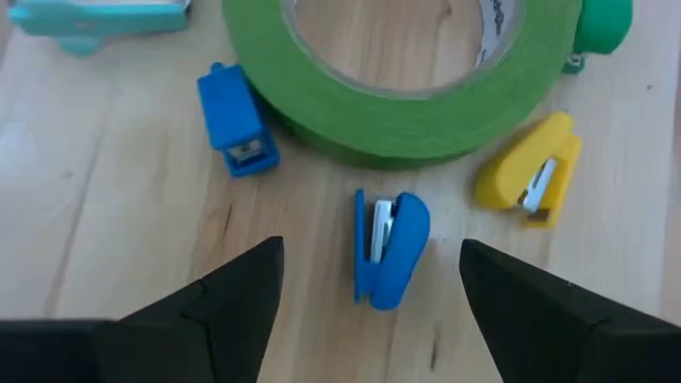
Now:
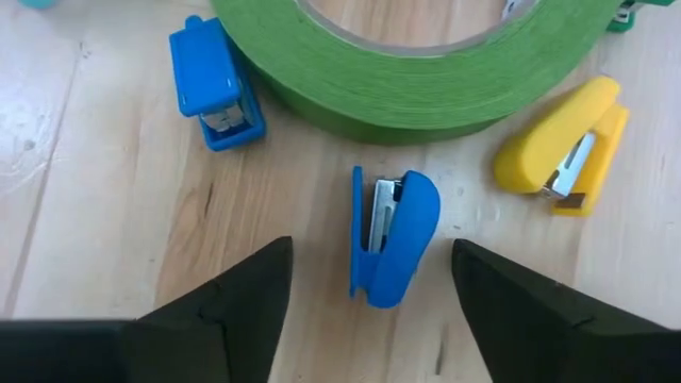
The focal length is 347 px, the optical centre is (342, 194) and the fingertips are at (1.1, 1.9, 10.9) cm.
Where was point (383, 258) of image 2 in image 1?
[384, 266]
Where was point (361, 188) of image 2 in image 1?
[363, 207]
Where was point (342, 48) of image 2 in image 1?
[344, 91]
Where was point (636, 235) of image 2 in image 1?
[595, 243]
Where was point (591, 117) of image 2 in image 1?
[551, 145]
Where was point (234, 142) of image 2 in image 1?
[253, 169]
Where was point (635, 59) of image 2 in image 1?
[587, 95]
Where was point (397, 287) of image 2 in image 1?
[396, 292]
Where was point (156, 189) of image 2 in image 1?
[182, 211]
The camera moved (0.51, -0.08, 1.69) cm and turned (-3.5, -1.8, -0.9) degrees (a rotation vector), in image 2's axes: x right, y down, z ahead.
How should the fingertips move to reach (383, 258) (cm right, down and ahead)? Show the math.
Same point in image 1: (384, 266)
Lens distortion: small
Corrected for the turn = (384, 266) rotated by (3.5, 1.8, 0.9) degrees = (394, 245)
Parallax in y = 245 - 258 = -13 px
Pixels from centre = 245 - 194 = 51 px
Depth = (focal length * move down - pixels from centre * move ahead) / parallax = (347 * (-0.08) - 51 * 1.69) / (-13) = (-27.76 - 86.19) / (-13) = -113.95 / (-13) = 8.8 cm
Right of the camera = (x - centre x) * depth / focal length = (383 - 342) * 8.8 / 347 = 1.0 cm
Down from the camera = (y - centre y) * depth / focal length = (258 - 194) * 8.8 / 347 = 1.6 cm
Offset = (right, down, depth) - fingertips = (1.0, 1.6, 8.8) - (1.1, 1.9, 10.9) = (-0.1, -0.3, -2.1) cm
Between the fingers? yes
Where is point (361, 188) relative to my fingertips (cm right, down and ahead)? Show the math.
Same point in image 1: (363, 207)
Lens distortion: small
Corrected for the turn = (363, 207) rotated by (3.5, 1.8, 0.9) degrees = (374, 186)
Parallax in x = 374 - 361 = 13 px
Pixels from centre = 374 - 342 = 32 px
Depth = (focal length * move right - pixels from centre * move ahead) / parallax = (347 * 0.51 - 32 * 1.69) / 13 = (176.97 - 54.08) / 13 = 122.89 / 13 = 9.5 cm
Right of the camera = (x - centre x) * depth / focal length = (361 - 342) * 9.5 / 347 = 0.5 cm
Down from the camera = (y - centre y) * depth / focal length = (188 - 194) * 9.5 / 347 = -0.2 cm
Offset = (right, down, depth) - fingertips = (0.5, -0.2, 9.5) - (1.1, 1.9, 10.9) = (-0.6, -2.1, -1.4) cm
Between the fingers? no
